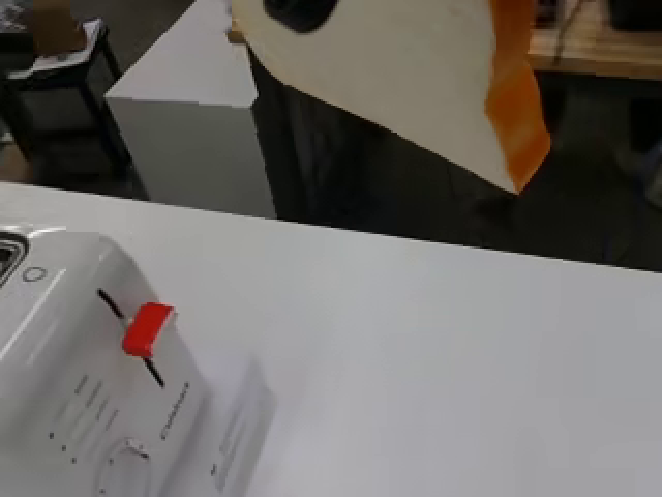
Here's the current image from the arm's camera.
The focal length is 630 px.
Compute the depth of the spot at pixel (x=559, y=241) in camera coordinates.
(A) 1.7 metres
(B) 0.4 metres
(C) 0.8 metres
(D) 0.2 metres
(A) 1.7 metres
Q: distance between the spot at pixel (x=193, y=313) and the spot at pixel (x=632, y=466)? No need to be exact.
0.4 metres
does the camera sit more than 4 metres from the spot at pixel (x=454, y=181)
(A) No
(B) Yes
(A) No
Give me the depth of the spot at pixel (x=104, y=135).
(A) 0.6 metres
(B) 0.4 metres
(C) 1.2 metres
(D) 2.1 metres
(D) 2.1 metres
